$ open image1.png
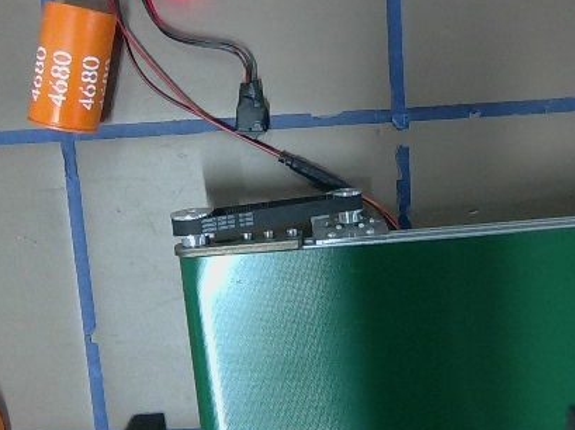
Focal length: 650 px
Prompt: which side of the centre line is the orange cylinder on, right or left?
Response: Left.

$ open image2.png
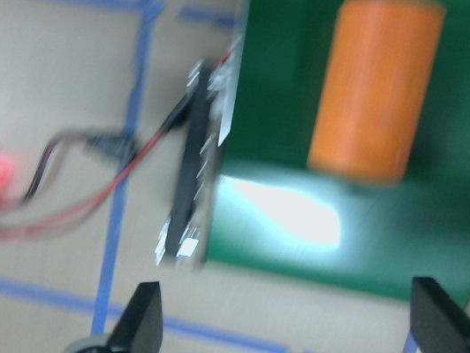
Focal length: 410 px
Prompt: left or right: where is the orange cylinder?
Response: Right.

